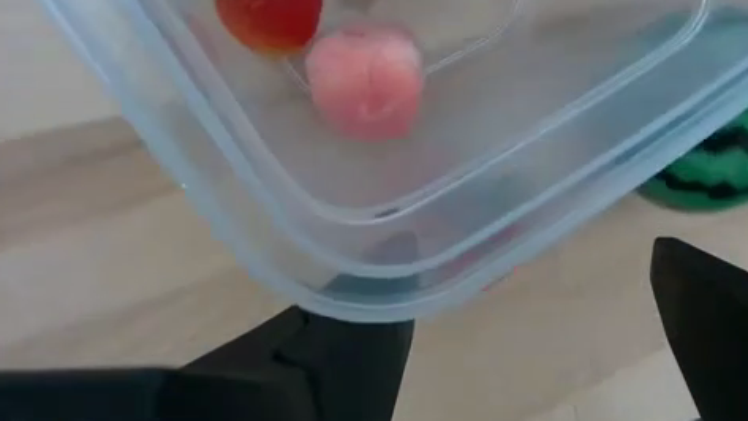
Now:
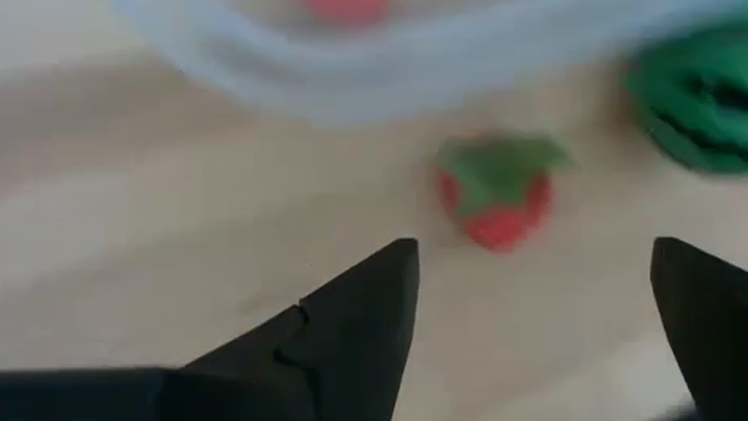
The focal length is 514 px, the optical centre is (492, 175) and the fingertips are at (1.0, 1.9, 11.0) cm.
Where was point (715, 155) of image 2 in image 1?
[687, 195]
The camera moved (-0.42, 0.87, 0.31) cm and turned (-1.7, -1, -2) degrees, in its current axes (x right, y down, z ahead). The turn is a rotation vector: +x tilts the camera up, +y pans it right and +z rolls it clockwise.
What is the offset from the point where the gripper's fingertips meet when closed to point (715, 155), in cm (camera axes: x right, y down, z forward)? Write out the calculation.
Same point in image 1: (687, 195)
Lens distortion: small
With the camera's turn undone = (687, 195) rotated by (1.7, 1, 2) degrees = (697, 187)
Parallax in y = 187 - 155 = 32 px
Pixels from centre = 187 - 175 = 12 px
Depth = (focal length * move down - pixels from centre * move ahead) / parallax = (514 * 0.87 - 12 * 0.31) / 32 = (447.18 - 3.72) / 32 = 443.46 / 32 = 13.9 cm
Right of the camera = (x - centre x) * depth / focal length = (715 - 492) * 13.9 / 514 = 6.0 cm
Down from the camera = (y - centre y) * depth / focal length = (155 - 175) * 13.9 / 514 = -0.5 cm
From the fingertips = (right, down, depth) - fingertips = (6.0, -0.5, 13.9) - (1.0, 1.9, 11.0) = (5.0, -2.4, 2.9) cm
Would the fingertips close on that exact spot? no
